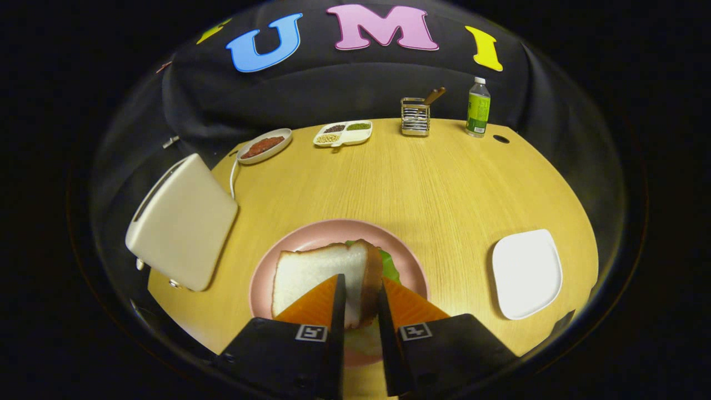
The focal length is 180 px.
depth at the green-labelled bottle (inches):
13.0
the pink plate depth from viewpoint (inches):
7.0
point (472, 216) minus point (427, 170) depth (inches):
-3.4
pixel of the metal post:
not found
